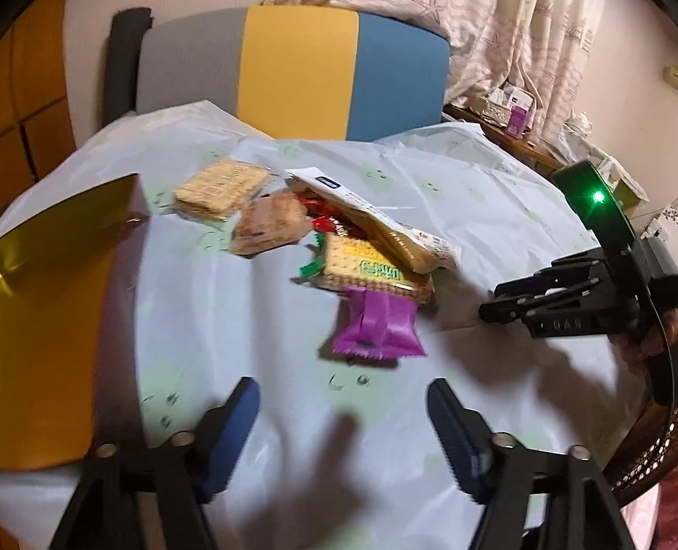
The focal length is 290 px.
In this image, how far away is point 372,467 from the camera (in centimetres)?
13.2

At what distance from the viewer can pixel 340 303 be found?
21.0 cm

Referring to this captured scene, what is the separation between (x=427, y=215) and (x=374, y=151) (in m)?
0.189

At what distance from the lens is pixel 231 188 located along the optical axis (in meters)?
0.274

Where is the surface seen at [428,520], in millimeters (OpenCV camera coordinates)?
(51, 136, 111)

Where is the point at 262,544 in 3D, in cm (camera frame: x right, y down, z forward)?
(-4.0, 13.5, 9.2)

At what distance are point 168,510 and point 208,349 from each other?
137 millimetres

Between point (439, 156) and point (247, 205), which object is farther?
point (439, 156)

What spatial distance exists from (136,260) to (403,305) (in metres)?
0.213

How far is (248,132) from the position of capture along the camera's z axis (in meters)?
0.728

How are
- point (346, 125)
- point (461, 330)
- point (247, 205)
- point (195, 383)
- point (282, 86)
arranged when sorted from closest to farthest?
point (195, 383) → point (461, 330) → point (247, 205) → point (282, 86) → point (346, 125)

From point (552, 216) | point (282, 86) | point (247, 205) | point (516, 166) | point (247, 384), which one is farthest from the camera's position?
point (282, 86)

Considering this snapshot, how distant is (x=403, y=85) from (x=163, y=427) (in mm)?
1117

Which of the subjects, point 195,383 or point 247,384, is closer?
point 247,384

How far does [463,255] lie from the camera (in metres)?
0.288

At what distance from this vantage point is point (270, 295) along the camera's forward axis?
20.9 centimetres

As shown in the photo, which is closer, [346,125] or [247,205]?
[247,205]

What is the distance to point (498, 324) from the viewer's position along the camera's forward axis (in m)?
0.222

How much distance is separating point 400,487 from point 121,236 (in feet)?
0.809

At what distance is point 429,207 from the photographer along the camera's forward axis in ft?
1.142

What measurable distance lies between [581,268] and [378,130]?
0.926m

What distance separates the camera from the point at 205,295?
0.649ft

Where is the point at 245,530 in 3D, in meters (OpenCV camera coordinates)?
(-0.049, 0.128, 0.096)
